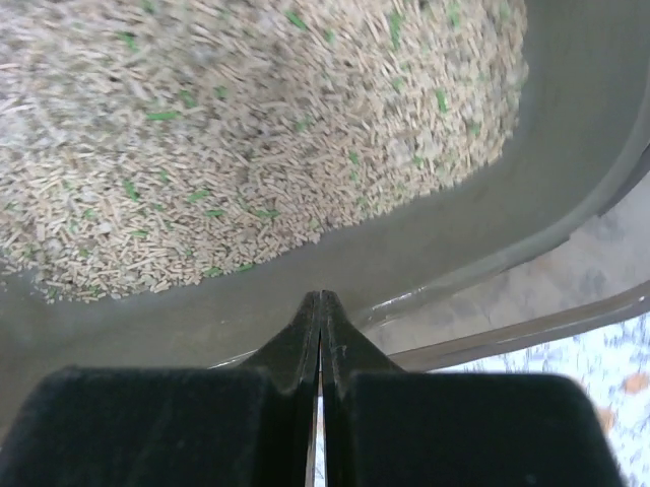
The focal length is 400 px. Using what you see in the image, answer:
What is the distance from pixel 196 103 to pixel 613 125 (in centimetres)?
20.5

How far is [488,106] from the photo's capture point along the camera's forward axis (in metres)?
0.193

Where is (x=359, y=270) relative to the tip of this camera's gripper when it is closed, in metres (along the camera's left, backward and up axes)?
(-0.020, -0.067, 0.007)

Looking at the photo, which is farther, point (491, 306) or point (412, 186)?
point (491, 306)

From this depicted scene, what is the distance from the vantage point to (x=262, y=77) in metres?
0.175

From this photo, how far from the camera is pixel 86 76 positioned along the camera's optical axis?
16.7 cm

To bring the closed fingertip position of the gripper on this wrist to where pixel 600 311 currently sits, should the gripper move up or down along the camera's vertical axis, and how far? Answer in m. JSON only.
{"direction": "down", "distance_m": 0.021}

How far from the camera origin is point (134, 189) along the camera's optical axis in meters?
0.186

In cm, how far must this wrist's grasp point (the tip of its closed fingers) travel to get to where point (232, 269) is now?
7.7

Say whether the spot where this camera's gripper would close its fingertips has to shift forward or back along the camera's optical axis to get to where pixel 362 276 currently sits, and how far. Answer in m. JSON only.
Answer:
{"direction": "forward", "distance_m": 0.067}

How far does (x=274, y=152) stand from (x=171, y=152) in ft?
0.154

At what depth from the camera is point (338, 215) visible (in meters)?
0.205

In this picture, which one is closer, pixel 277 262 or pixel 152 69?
pixel 152 69

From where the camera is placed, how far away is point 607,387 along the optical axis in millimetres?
272

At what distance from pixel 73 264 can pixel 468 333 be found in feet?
0.726

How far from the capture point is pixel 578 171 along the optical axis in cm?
21.0

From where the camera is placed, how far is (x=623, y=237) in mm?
232

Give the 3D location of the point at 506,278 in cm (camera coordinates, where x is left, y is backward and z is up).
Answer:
(-10.6, -23.2, -1.8)

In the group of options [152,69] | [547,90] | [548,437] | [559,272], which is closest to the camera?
[548,437]

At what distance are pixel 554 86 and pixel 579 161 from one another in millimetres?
43

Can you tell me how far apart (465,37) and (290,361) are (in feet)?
0.549

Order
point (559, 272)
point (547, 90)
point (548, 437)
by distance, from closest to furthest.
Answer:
point (548, 437) < point (547, 90) < point (559, 272)

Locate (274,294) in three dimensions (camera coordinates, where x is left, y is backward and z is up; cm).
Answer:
(2.7, -21.4, -2.5)

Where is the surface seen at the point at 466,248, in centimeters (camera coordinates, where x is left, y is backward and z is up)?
(-7.7, -21.8, 0.0)

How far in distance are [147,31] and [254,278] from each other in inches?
4.80

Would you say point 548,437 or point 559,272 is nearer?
point 548,437

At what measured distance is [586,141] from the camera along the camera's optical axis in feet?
0.670
